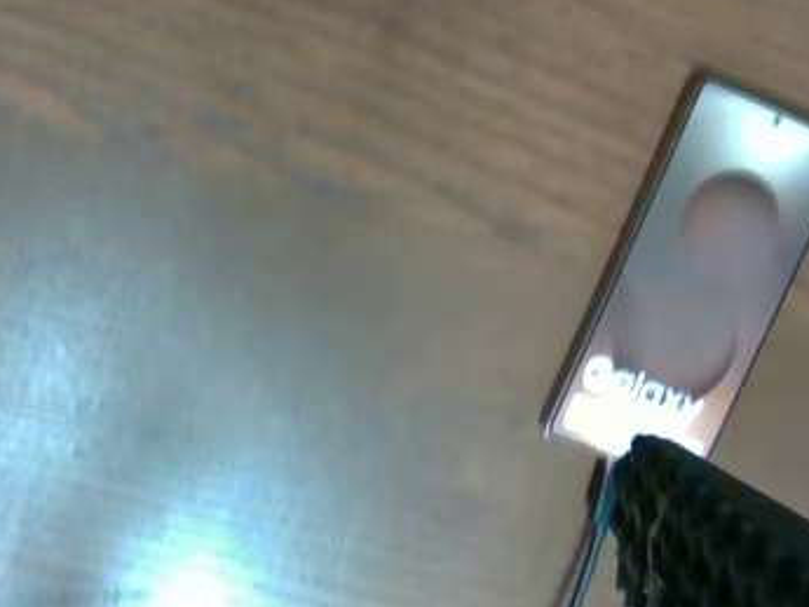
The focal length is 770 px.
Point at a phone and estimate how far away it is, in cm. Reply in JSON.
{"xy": [751, 158], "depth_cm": 31.4}
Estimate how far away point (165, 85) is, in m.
0.290
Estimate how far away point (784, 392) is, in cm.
34.2
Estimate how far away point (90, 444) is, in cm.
30.7
